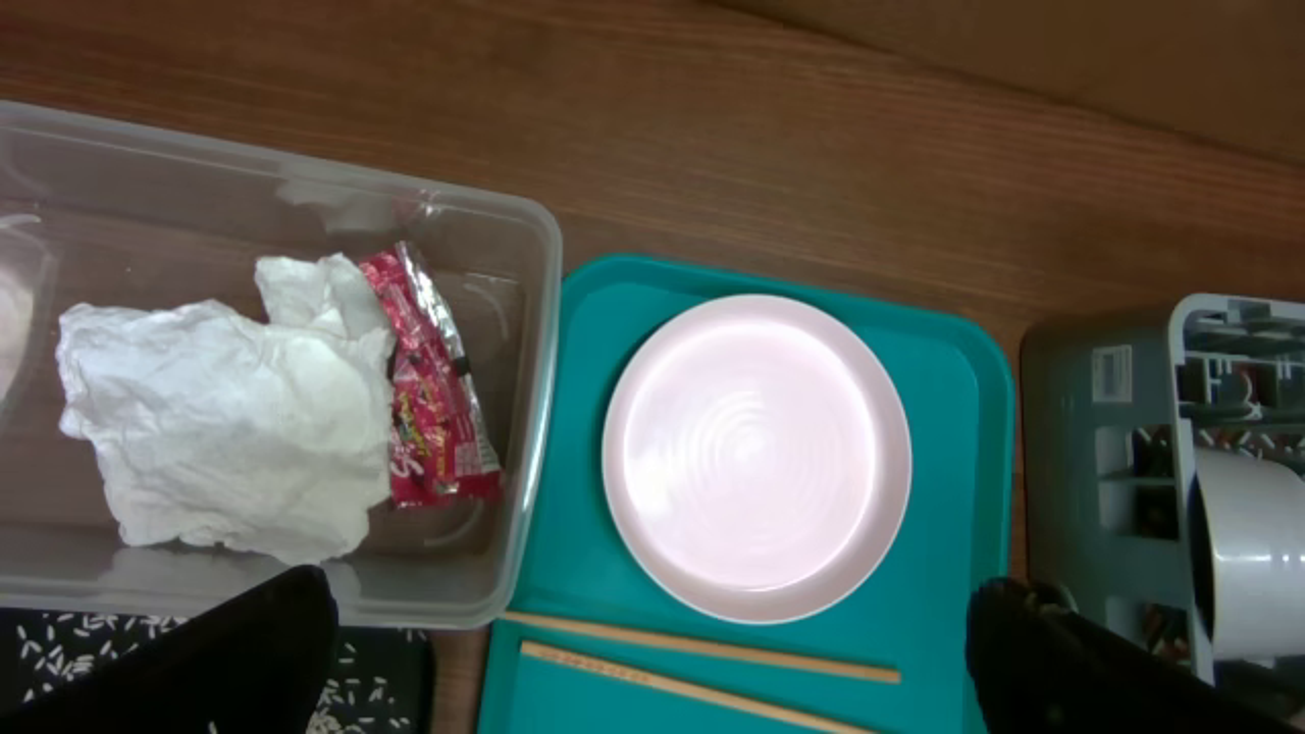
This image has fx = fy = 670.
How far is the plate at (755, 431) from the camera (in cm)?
38.6
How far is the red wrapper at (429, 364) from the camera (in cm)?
34.7
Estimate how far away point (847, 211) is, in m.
0.441
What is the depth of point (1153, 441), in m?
0.359
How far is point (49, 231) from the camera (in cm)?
34.1
